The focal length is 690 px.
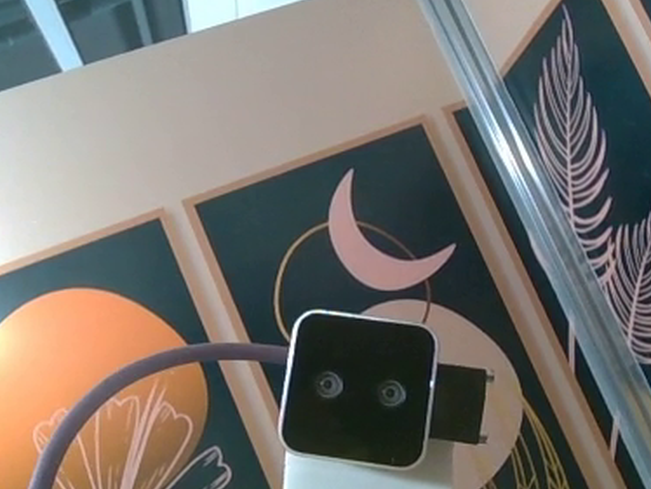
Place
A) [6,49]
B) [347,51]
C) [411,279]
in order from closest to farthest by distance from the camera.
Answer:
[411,279] < [347,51] < [6,49]

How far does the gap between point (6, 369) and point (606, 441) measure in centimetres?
71.0

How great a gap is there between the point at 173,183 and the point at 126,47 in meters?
2.386

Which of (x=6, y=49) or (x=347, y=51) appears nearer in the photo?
(x=347, y=51)

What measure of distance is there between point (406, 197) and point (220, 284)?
0.254 meters

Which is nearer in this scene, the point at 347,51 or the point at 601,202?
the point at 601,202

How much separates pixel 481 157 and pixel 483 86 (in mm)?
89

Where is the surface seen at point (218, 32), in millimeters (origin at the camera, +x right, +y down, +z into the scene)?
(-133, -262, 886)

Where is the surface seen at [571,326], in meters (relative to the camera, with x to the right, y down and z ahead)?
(0.308, 0.102, 0.847)

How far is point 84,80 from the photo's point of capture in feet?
2.782

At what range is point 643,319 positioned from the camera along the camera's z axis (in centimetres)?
77.0

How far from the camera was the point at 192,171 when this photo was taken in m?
0.841

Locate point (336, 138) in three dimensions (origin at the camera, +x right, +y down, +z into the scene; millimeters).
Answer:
(15, -131, 875)

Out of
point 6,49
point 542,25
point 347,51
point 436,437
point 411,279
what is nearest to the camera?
point 436,437

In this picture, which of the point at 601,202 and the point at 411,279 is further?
the point at 411,279

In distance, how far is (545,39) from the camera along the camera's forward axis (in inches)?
30.47

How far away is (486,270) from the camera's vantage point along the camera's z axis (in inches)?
33.68

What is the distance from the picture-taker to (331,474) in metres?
0.201

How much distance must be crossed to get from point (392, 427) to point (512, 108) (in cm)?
75.1

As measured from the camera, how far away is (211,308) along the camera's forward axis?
0.804 m

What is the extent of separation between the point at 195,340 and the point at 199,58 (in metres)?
0.348

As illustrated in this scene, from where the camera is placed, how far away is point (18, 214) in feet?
2.626

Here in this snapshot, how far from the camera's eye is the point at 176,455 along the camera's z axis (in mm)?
757
